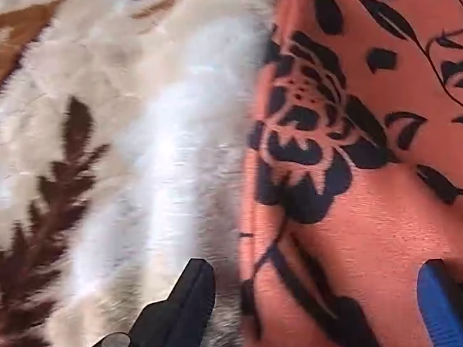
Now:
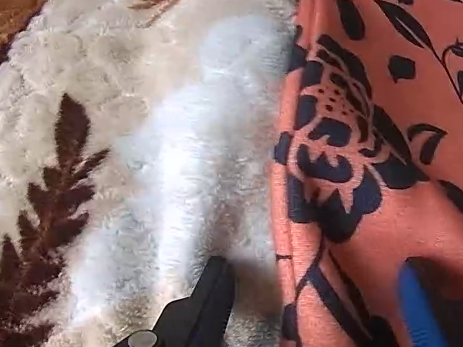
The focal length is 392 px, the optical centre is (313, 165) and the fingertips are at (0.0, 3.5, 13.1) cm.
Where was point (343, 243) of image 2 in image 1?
[312, 224]
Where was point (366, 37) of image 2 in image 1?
[344, 32]
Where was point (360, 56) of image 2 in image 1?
[335, 50]
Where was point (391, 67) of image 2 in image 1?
[369, 59]
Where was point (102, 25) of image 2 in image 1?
[105, 33]
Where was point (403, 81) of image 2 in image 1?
[382, 71]
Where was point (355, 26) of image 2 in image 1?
[332, 22]
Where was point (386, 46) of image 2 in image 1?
[366, 40]
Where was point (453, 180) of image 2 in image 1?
[433, 165]
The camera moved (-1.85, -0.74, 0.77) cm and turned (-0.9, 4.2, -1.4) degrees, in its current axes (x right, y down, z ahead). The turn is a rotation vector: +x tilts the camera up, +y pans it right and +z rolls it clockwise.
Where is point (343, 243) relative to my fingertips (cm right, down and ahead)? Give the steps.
Same point in image 1: (312, 224)
Lens distortion: small
Without the rotation = (312, 224) rotated by (0.9, -4.2, 1.4) degrees = (282, 217)
Disparity in x = 282 - 343 = -61 px
Pixels from centre = 282 - 313 = -31 px
Depth = (focal length * move right - pixels from centre * move ahead) / disparity = (392 * (-1.85) - (-31) * 0.77) / (-61) = (-725.2 - (-23.87)) / (-61) = -701.33 / (-61) = 11.5 cm
Right of the camera = (x - centre x) * depth / focal length = (343 - 313) * 11.5 / 392 = 0.9 cm
Down from the camera = (y - centre y) * depth / focal length = (243 - 165) * 11.5 / 392 = 2.3 cm
Offset = (right, down, depth) - fingertips = (0.9, 2.3, 11.5) - (0.0, 3.5, 13.1) = (0.9, -1.2, -1.6) cm
Would closing now pinch that exact spot? maybe
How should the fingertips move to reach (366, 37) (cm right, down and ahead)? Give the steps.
Same point in image 1: (344, 32)
Lens distortion: small
Without the rotation = (344, 32) rotated by (0.9, -4.2, 1.4) degrees = (319, 26)
Disparity in x = 319 - 366 = -47 px
Pixels from centre = 319 - 313 = 6 px
Depth = (focal length * move right - pixels from centre * move ahead) / disparity = (392 * (-1.85) - 6 * 0.77) / (-47) = (-725.2 - 4.62) / (-47) = -729.82 / (-47) = 15.5 cm
Right of the camera ~ 2.2 cm
Down from the camera ~ -5.3 cm
Offset = (right, down, depth) - fingertips = (2.2, -5.3, 15.5) - (0.0, 3.5, 13.1) = (2.2, -8.8, 2.4) cm
Would closing now pinch that exact spot? no
